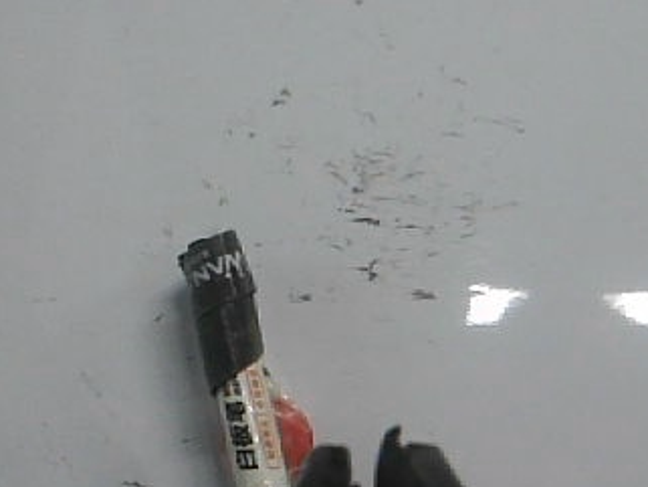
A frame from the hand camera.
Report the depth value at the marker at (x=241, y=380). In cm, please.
29.8 centimeters
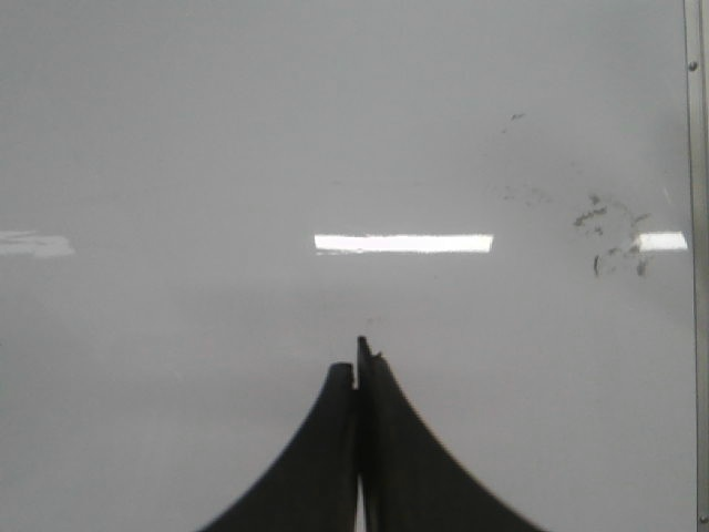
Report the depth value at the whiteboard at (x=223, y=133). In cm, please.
38.7 centimeters
